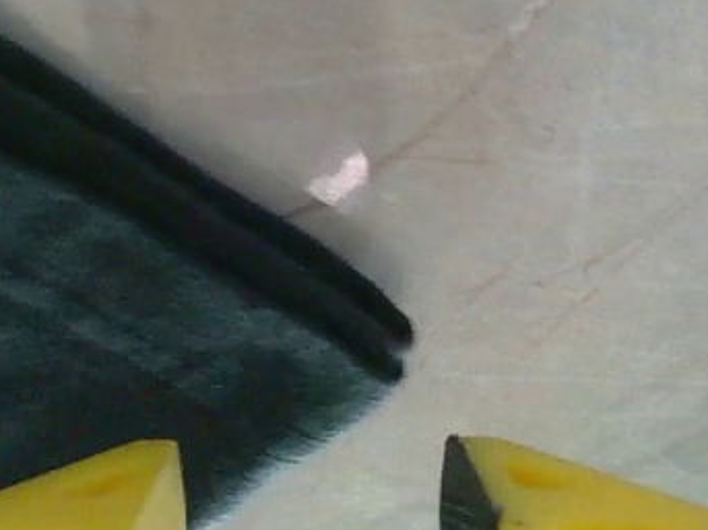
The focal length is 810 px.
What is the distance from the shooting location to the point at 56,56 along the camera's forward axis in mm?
95

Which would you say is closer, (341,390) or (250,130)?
(250,130)

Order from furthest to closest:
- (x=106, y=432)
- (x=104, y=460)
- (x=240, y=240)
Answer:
(x=106, y=432) > (x=240, y=240) > (x=104, y=460)

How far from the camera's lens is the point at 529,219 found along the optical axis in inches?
4.53

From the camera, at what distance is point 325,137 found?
0.343 feet

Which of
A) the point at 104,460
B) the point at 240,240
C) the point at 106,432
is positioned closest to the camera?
the point at 104,460

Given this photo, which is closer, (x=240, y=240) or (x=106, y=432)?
(x=240, y=240)

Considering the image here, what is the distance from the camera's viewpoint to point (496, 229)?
11.6cm

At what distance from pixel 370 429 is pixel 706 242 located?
60mm

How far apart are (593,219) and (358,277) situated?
0.034 m

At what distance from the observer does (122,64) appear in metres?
0.096

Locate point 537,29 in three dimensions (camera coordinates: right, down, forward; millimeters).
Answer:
(22, -29, 98)

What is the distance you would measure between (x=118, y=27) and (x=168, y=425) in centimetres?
6.6

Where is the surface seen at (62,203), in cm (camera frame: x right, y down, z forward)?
(-3.8, -0.8, 10.4)

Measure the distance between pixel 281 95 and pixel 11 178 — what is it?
3.6 centimetres

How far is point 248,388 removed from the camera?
126 millimetres

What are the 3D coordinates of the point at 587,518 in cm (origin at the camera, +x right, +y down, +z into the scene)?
(2.0, 2.2, 7.4)

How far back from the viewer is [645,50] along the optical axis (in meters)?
0.101

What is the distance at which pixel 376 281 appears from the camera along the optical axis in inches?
4.71

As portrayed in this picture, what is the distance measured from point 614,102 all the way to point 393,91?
0.029 metres

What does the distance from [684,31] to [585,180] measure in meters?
0.023

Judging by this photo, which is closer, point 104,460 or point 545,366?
point 104,460

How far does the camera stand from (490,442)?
0.090 meters
